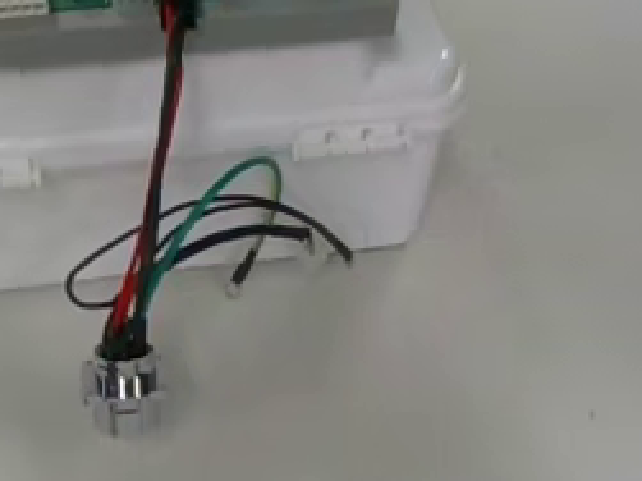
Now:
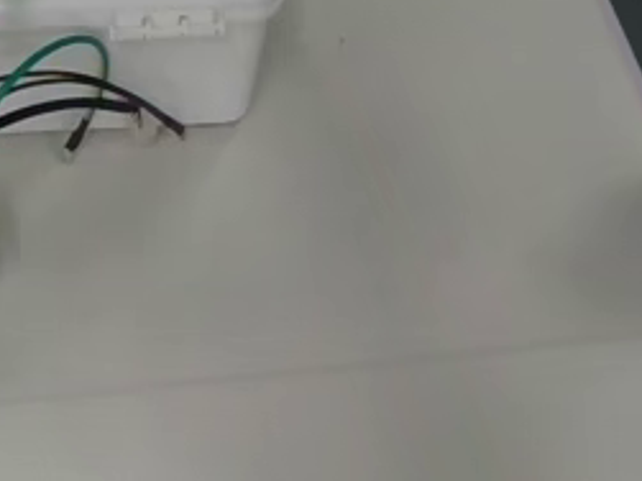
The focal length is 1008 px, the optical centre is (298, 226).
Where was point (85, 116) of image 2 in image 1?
[254, 246]
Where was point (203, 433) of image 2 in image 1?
out of view
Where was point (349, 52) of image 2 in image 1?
[507, 165]
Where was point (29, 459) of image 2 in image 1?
out of view
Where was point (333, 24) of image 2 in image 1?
[486, 137]
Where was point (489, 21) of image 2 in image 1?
out of view
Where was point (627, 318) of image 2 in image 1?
out of view
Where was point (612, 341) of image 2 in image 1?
out of view
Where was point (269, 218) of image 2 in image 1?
[456, 343]
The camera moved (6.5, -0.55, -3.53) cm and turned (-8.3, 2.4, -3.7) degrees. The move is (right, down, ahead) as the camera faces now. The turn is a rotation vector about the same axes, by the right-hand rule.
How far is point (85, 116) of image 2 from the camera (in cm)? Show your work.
In image 1: (254, 246)
Lens distortion: small
Without the rotation = (254, 246) rotated by (8.3, -2.4, 3.7) degrees = (215, 95)
Shift in x = 215 - 85 = 130 px
Pixels from centre = 215 - 298 = -83 px
Depth = (focal length × move right - pixels from centre × move ahead) / shift = (1008 × 6.5 - (-83) × (-3.53)) / 130 = (6552 - 292.99) / 130 = 6259.01 / 130 = 48.1 cm
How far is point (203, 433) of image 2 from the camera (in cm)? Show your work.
In image 1: out of view, so can't triangulate
Estimated depth ≈ 43.3 cm
